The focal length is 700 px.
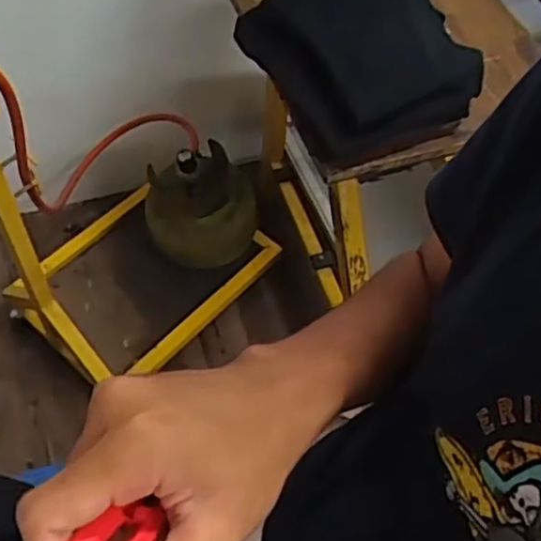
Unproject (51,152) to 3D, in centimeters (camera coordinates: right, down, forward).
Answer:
(-53.3, -28.6, 168.9)

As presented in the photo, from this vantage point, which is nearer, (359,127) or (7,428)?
(359,127)

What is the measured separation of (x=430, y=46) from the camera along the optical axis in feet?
3.23

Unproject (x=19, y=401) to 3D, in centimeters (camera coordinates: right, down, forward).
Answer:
(-56.4, 29.4, 157.4)

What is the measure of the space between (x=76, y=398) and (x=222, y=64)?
88.5 cm

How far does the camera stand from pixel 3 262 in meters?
1.81

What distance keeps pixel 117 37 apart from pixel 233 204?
0.45 metres

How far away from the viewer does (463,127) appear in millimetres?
962

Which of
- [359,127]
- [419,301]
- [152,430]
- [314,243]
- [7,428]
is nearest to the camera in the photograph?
[152,430]

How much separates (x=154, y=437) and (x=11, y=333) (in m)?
1.51

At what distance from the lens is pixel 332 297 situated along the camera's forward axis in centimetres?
158.8

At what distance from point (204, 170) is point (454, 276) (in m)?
1.19

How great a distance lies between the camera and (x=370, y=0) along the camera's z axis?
98.7 cm

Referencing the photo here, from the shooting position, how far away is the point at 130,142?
5.432ft

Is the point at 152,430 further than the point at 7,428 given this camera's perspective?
No

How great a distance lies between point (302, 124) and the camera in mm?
909

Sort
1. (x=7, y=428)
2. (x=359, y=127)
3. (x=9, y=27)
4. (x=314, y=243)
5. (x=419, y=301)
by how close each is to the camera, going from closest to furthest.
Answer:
(x=419, y=301) < (x=359, y=127) < (x=9, y=27) < (x=7, y=428) < (x=314, y=243)

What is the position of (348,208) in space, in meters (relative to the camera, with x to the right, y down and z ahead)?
(0.152, -0.122, 1.371)

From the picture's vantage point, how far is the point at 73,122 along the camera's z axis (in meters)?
1.65

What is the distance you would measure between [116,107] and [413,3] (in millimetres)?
887

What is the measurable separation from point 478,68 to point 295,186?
32.09 inches

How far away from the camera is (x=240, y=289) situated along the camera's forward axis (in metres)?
1.71

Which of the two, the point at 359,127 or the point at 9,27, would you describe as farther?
the point at 9,27
